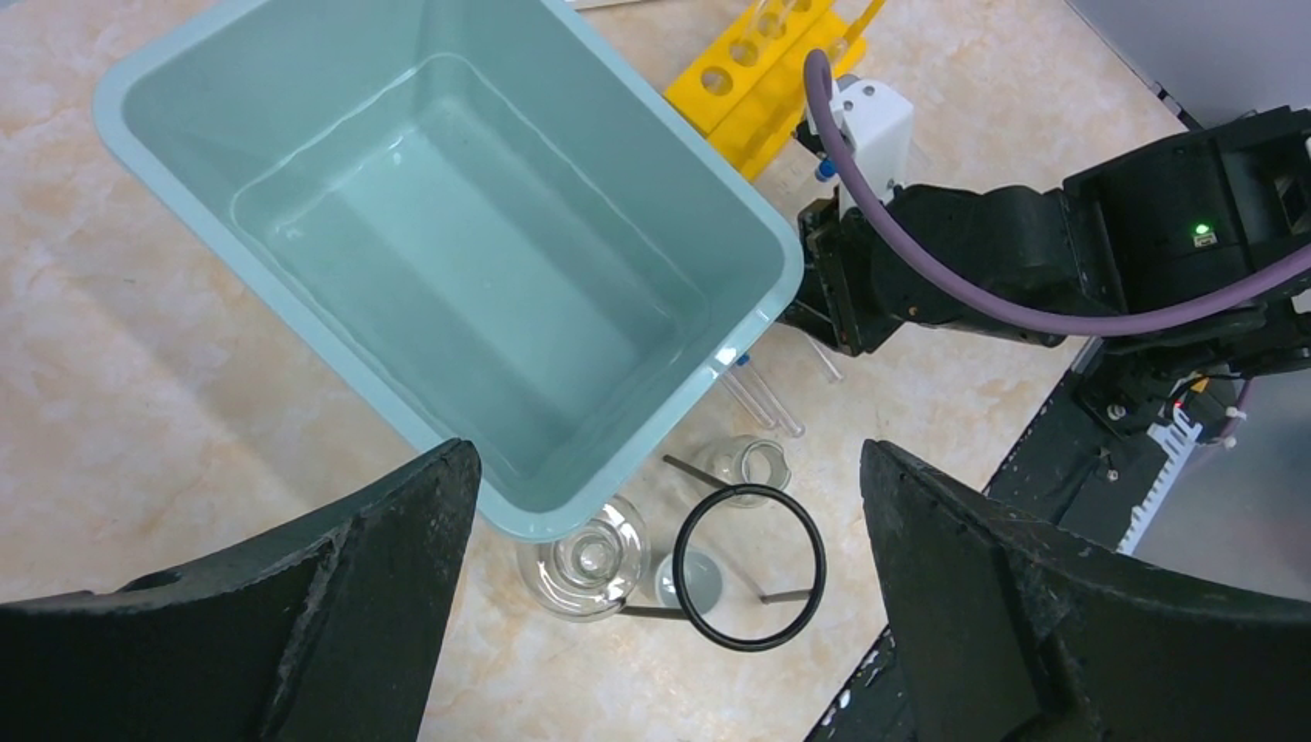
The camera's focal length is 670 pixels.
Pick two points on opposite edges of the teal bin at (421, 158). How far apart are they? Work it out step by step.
Physical size ≈ 21.1 cm
Edge pixels: (306, 339), (601, 38)
Size in pixels = √((601 - 306)² + (339 - 38)²) = 421 px
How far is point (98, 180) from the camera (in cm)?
41.2
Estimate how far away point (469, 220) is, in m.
0.461
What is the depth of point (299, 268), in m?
0.425
